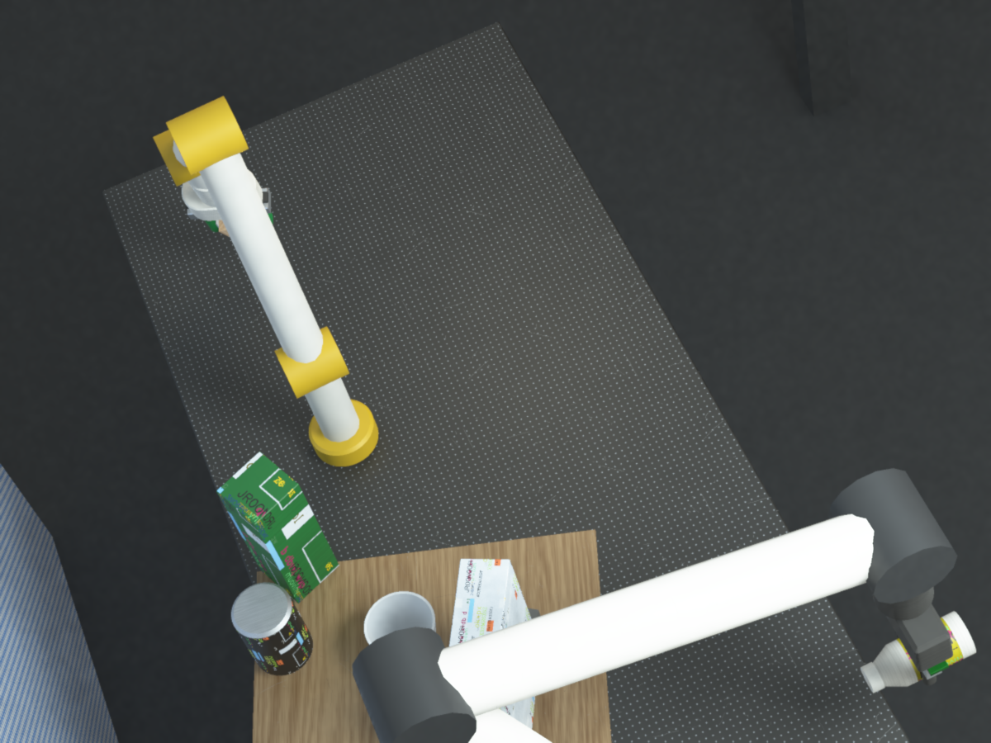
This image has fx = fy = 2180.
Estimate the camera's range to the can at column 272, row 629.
It's roughly 2.55 m from the lens.

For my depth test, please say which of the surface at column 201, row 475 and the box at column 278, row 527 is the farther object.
My answer is the surface at column 201, row 475.

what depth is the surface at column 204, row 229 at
It's roughly 3.06 m from the lens.

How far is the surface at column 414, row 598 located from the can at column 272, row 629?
It's about 0.17 m.

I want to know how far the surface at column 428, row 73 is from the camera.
The surface at column 428, row 73 sits about 3.14 m away.

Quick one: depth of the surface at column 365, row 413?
Somewhere near 2.79 m.

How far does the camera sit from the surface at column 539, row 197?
It's roughly 2.98 m from the lens.

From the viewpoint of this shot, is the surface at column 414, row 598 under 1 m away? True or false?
False.

